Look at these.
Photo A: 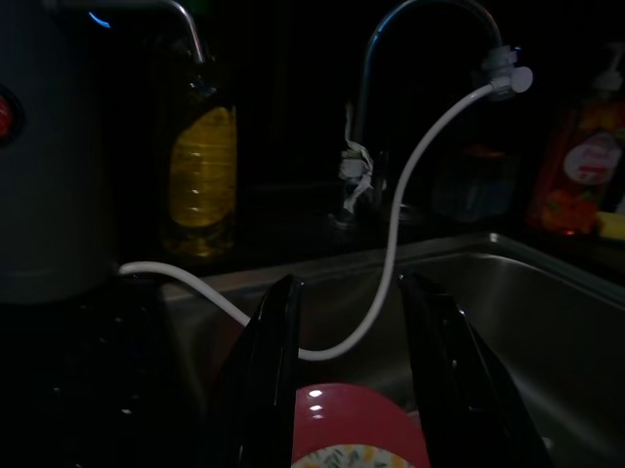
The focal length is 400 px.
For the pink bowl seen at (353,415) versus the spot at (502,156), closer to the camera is the pink bowl seen at (353,415).
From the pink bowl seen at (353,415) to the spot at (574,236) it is 0.432 metres.
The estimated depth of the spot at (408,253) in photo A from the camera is 0.546 metres.
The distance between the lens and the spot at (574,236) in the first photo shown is 0.601 metres.
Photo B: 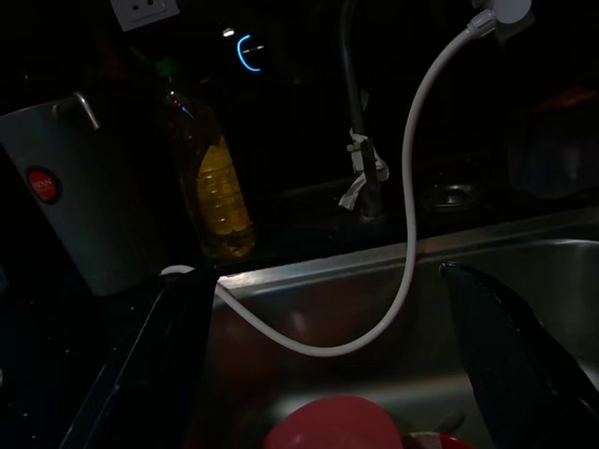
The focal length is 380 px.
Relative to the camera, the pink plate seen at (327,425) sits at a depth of 0.421 metres.
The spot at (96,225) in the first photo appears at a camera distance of 0.334 metres.
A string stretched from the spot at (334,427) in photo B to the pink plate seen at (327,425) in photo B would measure 0.011 metres.
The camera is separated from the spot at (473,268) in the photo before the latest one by 0.593 metres.
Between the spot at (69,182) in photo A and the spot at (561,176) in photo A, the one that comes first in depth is the spot at (69,182) in photo A.
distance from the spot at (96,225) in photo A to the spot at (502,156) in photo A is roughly 0.543 metres
